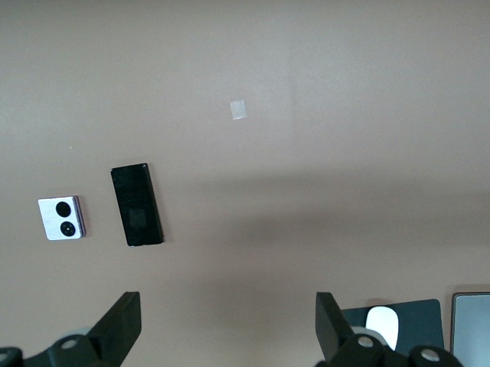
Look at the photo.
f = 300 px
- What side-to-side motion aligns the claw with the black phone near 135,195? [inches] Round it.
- About 8 inches left.
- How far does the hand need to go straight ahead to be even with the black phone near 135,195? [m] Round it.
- I'd say 0.40 meters.
